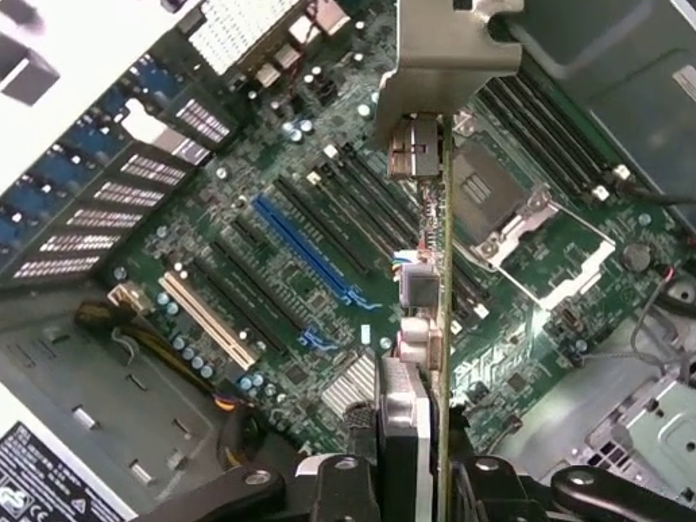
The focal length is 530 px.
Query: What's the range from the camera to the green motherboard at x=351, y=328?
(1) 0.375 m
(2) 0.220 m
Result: 1
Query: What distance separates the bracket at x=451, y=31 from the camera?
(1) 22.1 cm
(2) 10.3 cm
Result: 2
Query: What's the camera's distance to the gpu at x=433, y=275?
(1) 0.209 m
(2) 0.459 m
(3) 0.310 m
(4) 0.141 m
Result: 4
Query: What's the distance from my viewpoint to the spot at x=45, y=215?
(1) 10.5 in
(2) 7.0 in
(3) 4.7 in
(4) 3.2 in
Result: 1
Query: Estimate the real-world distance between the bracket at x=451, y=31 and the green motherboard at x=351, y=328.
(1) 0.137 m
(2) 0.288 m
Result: 2
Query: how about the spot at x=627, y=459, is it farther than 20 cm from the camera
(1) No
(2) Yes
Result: 2
